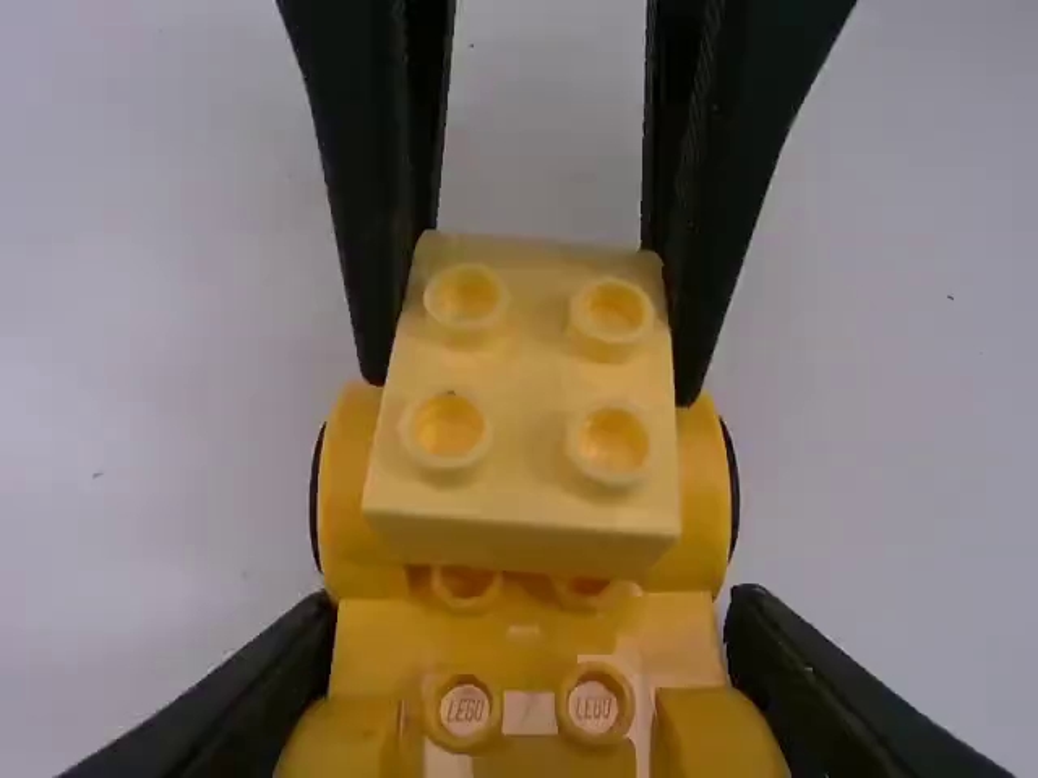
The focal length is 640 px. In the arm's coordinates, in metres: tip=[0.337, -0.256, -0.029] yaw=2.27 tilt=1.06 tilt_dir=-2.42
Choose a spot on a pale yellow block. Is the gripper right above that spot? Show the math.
Pale yellow block: pixel (529, 367)
Where the gripper would land: (536, 624)
Error right in the picture ≈ 0.000 m
Error up in the picture ≈ 0.019 m
Picture right, in the arm's axes = (cos(yaw), sin(yaw)) = (cos(2.27), sin(2.27)) = (-0.644, 0.765)
Picture up, in the arm's axes = (-sin(yaw), cos(yaw)) = (-0.765, -0.644)
Move = error right · picture right + error up · picture up = 0.000 · (-0.644, 0.765) + 0.019 · (-0.765, -0.644) = (-0.015, -0.012) m
Target = tip + move = (0.337, -0.256) + (-0.015, -0.012) = (0.322, -0.268) m
Distance to move = √((-0.015)² + (-0.012)²) = 0.019 m
Lined up (within 0.02 m)? 0.019 < 0.02, so yes
